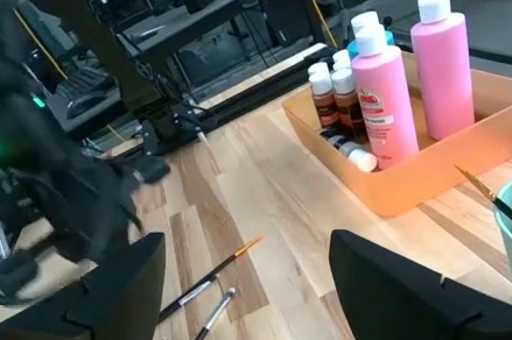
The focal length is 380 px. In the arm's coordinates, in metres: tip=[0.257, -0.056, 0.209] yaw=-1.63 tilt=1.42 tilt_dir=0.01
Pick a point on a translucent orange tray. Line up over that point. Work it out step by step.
Translucent orange tray: at (395, 189)
Spot straight below the gripper: below the image
Error right in the image ≈ 0.097 m
Error up in the image ≈ 0.227 m
Image right, in the arm's axes = (cos(yaw), sin(yaw)) = (cos(-1.63), sin(-1.63)) = (-0.059, -0.998)
Image up, in the arm's axes = (-sin(yaw), cos(yaw)) = (0.998, -0.059)
Move = error right × image right + error up × image up = 0.097 × (-0.059, -0.998) + 0.227 × (0.998, -0.059) = (0.221, -0.110) m
Target = tip + move = (0.257, -0.056) + (0.221, -0.110) = (0.478, -0.166) m
Distance to move = √(0.221² + (-0.110)²) = 0.247 m
Lined up to begin with (within 0.02 m)? 0.247 ≥ 0.02, so no
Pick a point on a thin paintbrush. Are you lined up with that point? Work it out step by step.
Thin paintbrush: at (499, 204)
Spot straight below the gripper: below the image
Error right in the image ≈ 0.119 m
Error up in the image ≈ 0.098 m
Image right, in the arm's axes = (cos(yaw), sin(yaw)) = (cos(-1.63), sin(-1.63)) = (-0.059, -0.998)
Image up, in the arm's axes = (-sin(yaw), cos(yaw)) = (0.998, -0.059)
Move = error right × image right + error up × image up = 0.119 × (-0.059, -0.998) + 0.098 × (0.998, -0.059) = (0.091, -0.125) m
Target = tip + move = (0.257, -0.056) + (0.091, -0.125) = (0.348, -0.181) m
Distance to move = √(0.091² + (-0.125)²) = 0.155 m
Lined up (within 0.02 m)? 0.155 ≥ 0.02, so no
